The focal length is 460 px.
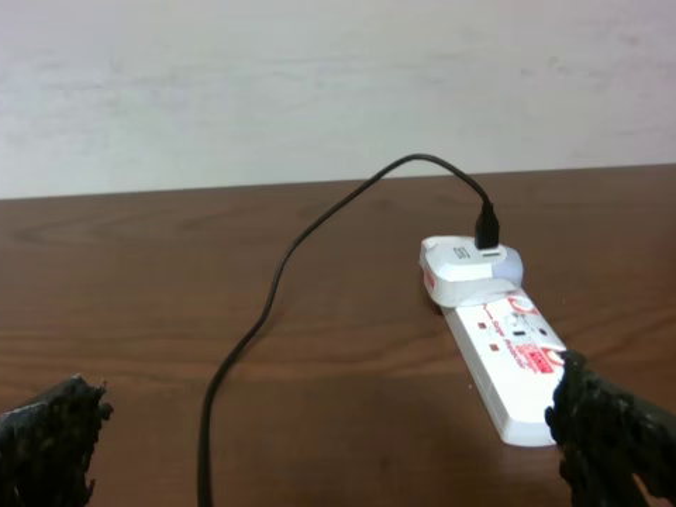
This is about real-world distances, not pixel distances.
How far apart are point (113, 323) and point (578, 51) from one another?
0.60 m

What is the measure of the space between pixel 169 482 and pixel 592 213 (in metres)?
0.49

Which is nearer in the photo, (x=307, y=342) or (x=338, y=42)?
(x=307, y=342)

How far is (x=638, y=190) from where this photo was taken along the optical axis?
563 mm

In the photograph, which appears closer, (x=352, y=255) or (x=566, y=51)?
(x=352, y=255)

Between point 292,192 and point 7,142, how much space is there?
368 millimetres

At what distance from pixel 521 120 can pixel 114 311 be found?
535 millimetres

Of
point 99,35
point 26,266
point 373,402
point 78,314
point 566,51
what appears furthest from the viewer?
point 566,51

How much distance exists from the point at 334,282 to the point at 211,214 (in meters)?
0.21

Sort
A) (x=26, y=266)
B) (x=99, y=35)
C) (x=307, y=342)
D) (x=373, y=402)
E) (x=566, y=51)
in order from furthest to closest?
1. (x=566, y=51)
2. (x=99, y=35)
3. (x=26, y=266)
4. (x=307, y=342)
5. (x=373, y=402)

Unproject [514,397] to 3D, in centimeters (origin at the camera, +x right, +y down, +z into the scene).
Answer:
(10.5, 8.6, 27.8)

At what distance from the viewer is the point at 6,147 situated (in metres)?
0.56

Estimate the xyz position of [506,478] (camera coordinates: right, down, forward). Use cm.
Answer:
(9.3, 12.4, 25.7)

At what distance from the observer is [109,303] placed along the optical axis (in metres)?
0.40

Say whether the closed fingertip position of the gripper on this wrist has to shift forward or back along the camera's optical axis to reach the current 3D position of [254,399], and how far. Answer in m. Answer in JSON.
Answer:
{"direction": "forward", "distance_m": 0.212}

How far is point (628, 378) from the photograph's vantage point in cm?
31.7

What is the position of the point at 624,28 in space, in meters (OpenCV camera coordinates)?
(0.342, -0.269, 0.559)

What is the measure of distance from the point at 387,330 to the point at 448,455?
0.11 metres

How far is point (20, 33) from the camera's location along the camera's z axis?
1.624 ft

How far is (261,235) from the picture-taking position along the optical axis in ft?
1.63

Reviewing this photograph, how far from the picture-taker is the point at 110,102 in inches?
21.39

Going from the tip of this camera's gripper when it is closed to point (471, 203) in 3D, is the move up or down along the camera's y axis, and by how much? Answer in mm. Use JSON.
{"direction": "up", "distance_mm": 93}

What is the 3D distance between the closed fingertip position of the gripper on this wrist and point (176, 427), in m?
0.23

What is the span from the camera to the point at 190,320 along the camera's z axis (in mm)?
378

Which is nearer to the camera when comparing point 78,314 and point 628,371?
point 628,371

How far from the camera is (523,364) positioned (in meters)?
0.30

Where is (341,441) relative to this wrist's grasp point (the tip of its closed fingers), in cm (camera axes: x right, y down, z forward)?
(0.7, 8.0, 18.3)
